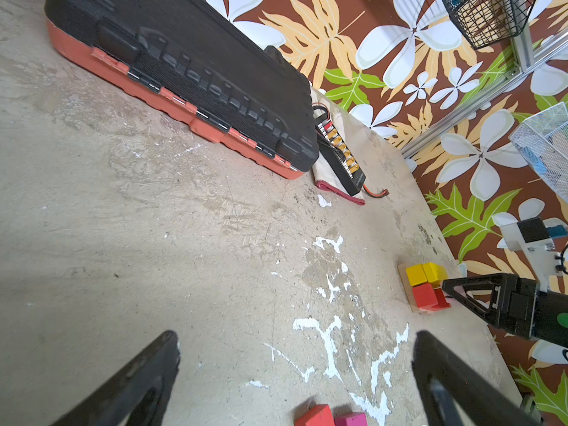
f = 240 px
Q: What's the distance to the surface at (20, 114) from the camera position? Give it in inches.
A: 6.9
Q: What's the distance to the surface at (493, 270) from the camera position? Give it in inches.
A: 25.8
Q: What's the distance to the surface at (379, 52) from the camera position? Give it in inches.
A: 22.4
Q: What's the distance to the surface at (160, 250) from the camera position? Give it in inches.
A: 7.5
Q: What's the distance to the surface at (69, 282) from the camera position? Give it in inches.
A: 5.9
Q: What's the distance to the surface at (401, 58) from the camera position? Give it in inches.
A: 23.3
